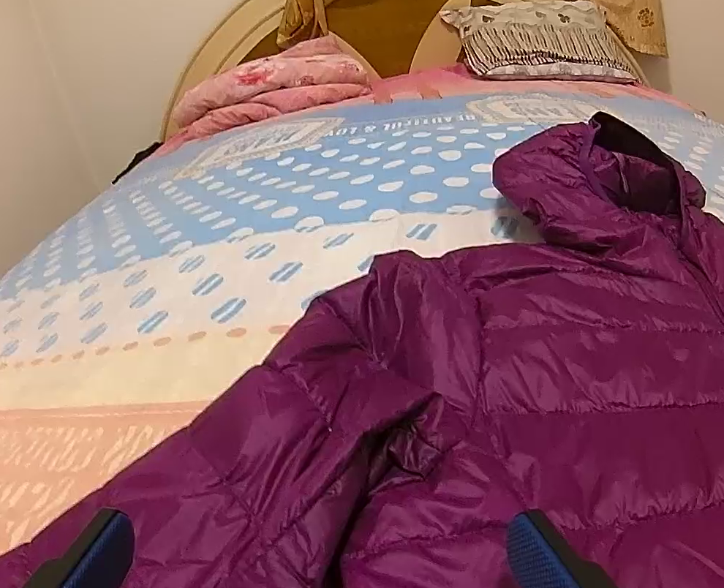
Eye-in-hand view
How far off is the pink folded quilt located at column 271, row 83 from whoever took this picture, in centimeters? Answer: 117.3 centimeters
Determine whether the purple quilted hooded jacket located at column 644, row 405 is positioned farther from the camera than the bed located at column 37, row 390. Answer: no
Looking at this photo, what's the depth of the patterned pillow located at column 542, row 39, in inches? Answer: 47.7 inches
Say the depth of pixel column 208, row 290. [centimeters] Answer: 37.4 centimeters
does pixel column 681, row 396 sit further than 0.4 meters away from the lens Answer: no
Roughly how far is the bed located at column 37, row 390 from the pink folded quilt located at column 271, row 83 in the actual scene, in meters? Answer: 1.105 meters
